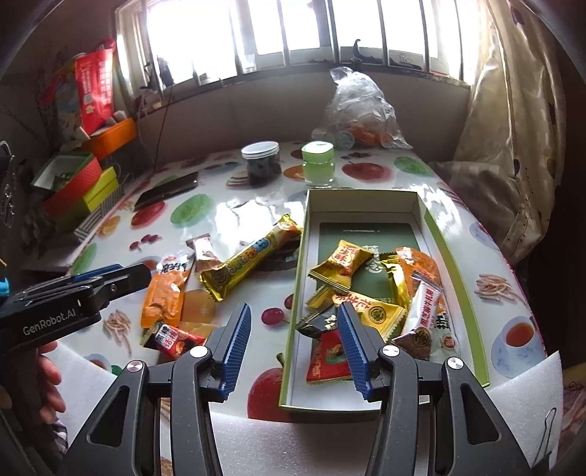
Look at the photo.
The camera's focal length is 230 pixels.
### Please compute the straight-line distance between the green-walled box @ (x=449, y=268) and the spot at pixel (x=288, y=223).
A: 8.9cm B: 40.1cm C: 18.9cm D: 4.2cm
C

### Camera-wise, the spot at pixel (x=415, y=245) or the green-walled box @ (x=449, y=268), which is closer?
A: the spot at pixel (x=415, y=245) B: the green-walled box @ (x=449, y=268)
B

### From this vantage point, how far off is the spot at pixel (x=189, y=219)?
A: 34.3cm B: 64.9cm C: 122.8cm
A

